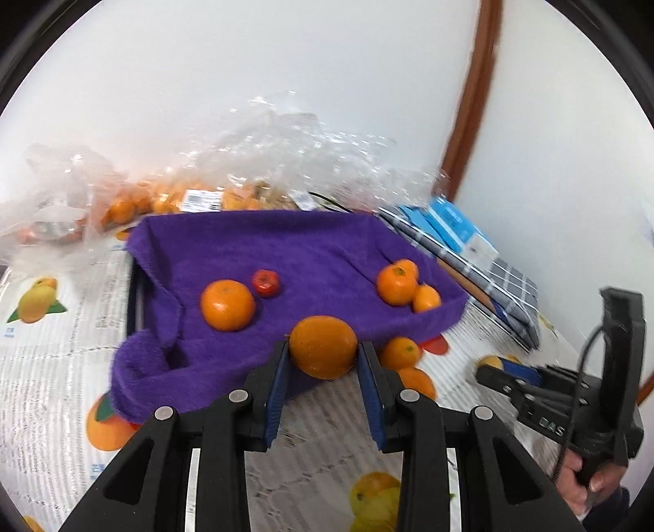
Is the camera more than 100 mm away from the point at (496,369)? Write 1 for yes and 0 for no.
1

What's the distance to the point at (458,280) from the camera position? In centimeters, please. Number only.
32

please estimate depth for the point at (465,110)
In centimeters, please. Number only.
51

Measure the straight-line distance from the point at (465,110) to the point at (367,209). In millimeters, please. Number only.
501

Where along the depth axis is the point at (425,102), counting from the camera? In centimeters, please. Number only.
48

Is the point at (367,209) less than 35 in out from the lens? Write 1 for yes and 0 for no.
1

